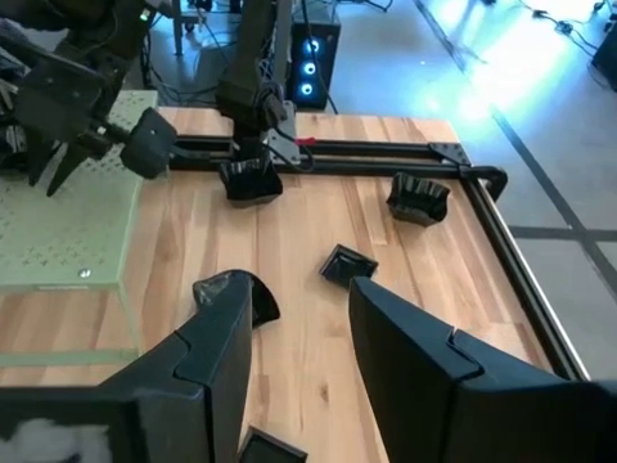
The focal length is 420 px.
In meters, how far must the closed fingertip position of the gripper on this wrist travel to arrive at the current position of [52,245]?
0.340

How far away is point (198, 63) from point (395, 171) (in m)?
2.323

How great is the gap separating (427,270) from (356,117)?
0.377 m

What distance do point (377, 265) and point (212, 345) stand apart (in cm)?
52.1

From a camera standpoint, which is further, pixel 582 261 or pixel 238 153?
pixel 582 261

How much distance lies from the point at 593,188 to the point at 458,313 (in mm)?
2145

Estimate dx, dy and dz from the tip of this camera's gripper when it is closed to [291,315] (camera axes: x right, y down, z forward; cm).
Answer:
(-2.3, 8.7, 41.1)

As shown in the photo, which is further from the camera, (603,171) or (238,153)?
(603,171)

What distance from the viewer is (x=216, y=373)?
0.061 m

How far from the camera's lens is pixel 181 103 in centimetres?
230.6

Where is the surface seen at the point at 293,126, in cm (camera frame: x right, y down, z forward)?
(-2.7, -17.9, 71.4)

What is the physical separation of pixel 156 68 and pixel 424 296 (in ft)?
8.279

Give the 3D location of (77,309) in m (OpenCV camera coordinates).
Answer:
(-0.280, 0.095, 0.482)

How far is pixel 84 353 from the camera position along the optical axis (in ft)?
1.467

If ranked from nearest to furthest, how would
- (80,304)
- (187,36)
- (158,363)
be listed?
(158,363)
(80,304)
(187,36)

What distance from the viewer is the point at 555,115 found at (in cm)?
275.5

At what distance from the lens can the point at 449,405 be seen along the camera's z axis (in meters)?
0.062

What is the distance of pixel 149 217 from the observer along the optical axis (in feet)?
1.961

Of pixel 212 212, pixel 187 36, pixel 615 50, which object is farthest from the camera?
pixel 615 50

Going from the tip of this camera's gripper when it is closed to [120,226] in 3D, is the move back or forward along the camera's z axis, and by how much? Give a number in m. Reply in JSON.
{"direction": "forward", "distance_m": 0.273}

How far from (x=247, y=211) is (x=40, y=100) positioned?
1.182ft

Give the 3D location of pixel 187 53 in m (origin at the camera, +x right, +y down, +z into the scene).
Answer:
(-0.815, -1.194, 2.718)

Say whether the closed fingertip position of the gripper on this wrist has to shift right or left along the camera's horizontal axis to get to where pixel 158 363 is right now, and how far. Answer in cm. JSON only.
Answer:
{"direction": "left", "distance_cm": 2.3}

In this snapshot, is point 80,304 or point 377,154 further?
point 377,154

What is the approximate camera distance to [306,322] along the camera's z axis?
0.518 metres

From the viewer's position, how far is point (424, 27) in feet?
11.665

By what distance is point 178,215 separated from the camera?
0.607 meters
